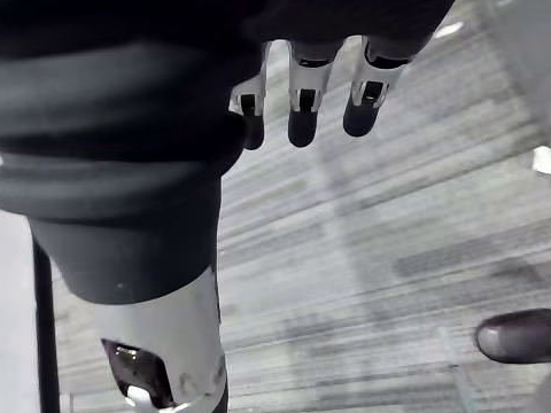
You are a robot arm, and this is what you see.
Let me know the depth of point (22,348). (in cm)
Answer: ~84.7 centimeters
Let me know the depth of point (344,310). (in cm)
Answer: ~62.3 centimeters
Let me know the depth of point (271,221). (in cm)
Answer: ~72.6 centimeters
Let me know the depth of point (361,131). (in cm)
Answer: ~18.1 centimeters
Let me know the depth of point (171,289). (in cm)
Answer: ~5.7 centimeters
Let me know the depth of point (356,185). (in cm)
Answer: ~66.2 centimeters
